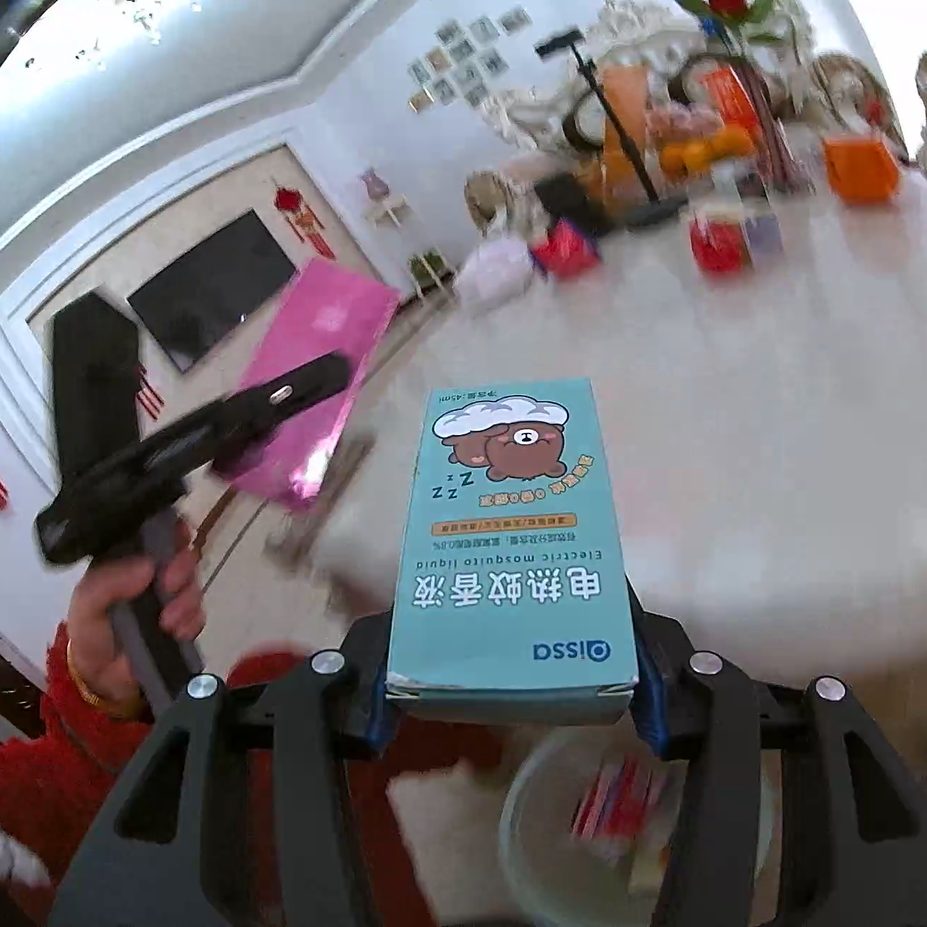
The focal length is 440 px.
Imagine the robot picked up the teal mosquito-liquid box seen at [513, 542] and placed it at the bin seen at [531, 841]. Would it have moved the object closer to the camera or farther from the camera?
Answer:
farther
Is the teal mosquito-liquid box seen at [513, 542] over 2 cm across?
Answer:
Yes.
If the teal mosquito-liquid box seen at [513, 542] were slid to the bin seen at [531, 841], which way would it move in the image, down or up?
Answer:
down
